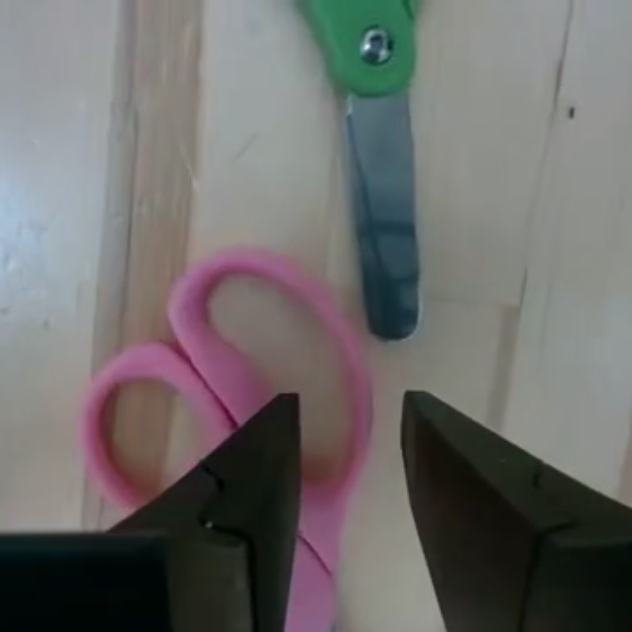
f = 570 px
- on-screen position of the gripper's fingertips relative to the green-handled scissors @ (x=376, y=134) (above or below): Below.
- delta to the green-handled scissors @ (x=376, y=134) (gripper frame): 0.004 m to the right, 0.052 m up, 0.024 m forward.
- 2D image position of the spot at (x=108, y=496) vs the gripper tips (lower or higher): Lower.
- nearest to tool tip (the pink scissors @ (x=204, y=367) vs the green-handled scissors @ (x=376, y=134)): The pink scissors.
